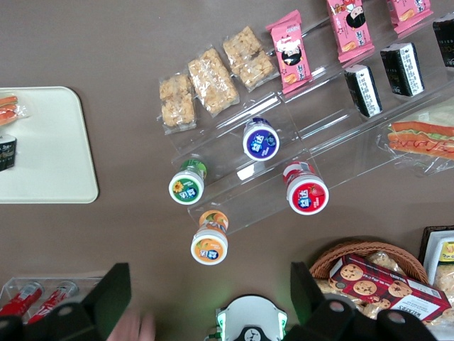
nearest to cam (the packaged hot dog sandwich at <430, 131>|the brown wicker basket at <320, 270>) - the packaged hot dog sandwich
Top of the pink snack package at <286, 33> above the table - 6.8 cm
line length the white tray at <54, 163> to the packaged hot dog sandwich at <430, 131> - 71.8 cm
